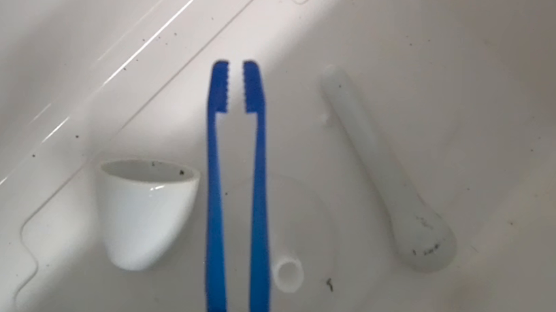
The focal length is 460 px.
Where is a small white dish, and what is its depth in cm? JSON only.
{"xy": [148, 189], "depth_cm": 18.4}
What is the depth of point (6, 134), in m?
0.218
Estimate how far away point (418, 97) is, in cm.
23.6
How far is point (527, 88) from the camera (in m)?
0.230
